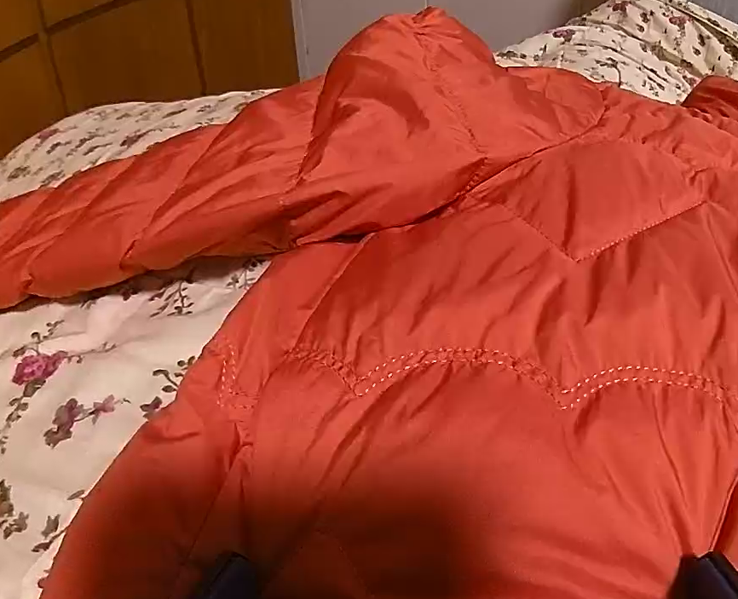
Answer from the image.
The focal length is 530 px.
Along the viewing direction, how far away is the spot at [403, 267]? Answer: 150 mm
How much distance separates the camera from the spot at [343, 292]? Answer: 149 mm
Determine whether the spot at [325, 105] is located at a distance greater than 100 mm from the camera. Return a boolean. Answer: True
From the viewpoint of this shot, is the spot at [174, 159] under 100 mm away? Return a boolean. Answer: False
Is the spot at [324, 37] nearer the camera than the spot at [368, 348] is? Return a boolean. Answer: False
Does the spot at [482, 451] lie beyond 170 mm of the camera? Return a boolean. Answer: False
